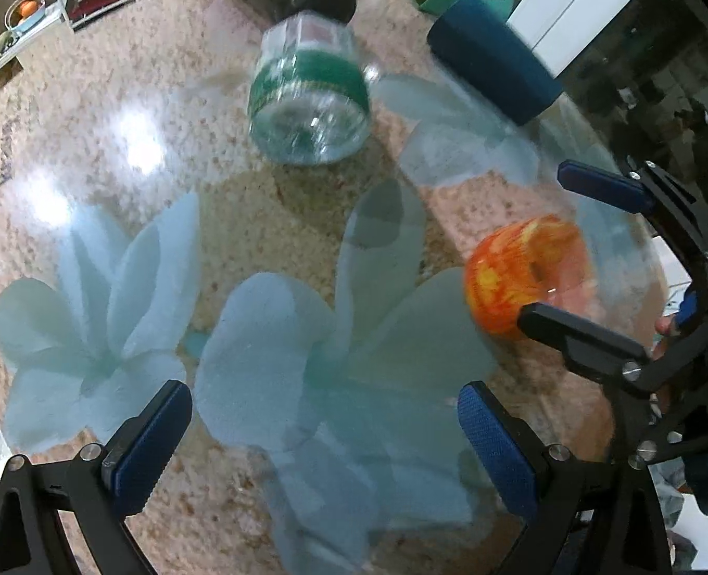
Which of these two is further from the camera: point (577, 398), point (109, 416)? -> When point (577, 398) and point (109, 416) are compared by camera distance, the farther is point (577, 398).
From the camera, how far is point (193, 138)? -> Point (193, 138) lies at roughly 16.6cm from the camera.
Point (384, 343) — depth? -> Relative to the camera, point (384, 343) sits at a depth of 16.9cm.
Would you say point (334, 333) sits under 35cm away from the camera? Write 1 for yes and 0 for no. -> 1
